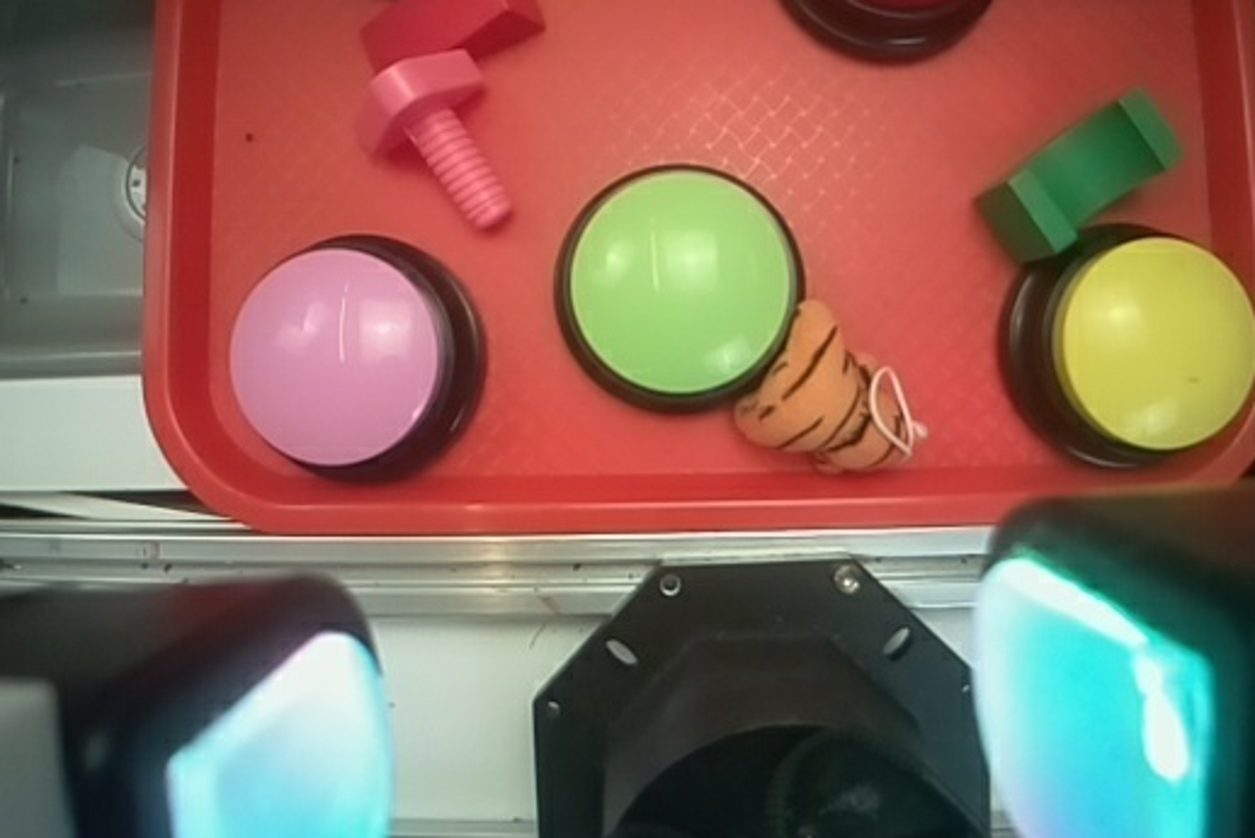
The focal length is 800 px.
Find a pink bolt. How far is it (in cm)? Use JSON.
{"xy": [443, 134], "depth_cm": 27.2}
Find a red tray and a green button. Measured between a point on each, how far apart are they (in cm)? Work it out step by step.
Red tray: pixel (729, 115), depth ≈ 29.6 cm
Green button: pixel (680, 280), depth ≈ 25.8 cm
Offset across the image ≈ 6.6 cm
Depth offset = 29.6 − 25.8 = 3.8 cm
Total distance = √(offset across the image² + depth offset²) = √(6.6² + 3.8²) = 7.6 cm
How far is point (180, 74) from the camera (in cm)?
28.3
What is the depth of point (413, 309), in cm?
26.0
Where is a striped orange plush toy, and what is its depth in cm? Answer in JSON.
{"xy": [821, 394], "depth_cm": 25.3}
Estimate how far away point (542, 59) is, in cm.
29.5
